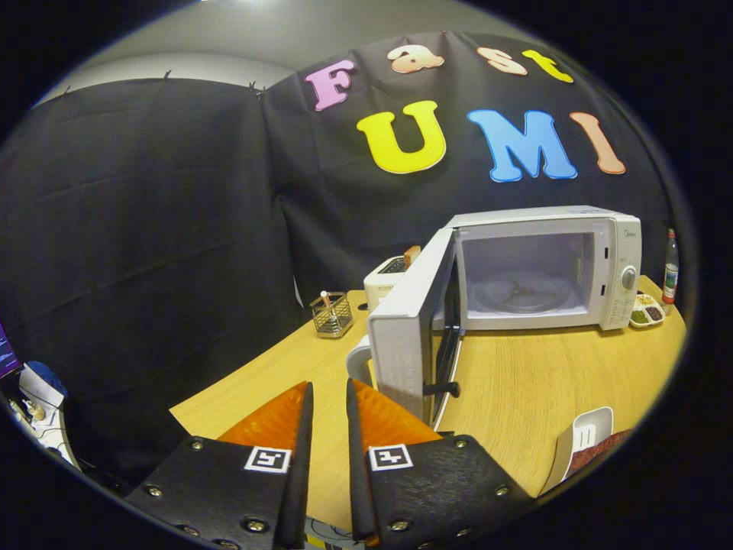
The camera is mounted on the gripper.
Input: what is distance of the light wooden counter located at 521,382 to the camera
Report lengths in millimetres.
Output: 299
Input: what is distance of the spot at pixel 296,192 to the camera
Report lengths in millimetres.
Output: 955
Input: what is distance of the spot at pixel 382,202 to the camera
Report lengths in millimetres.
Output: 846
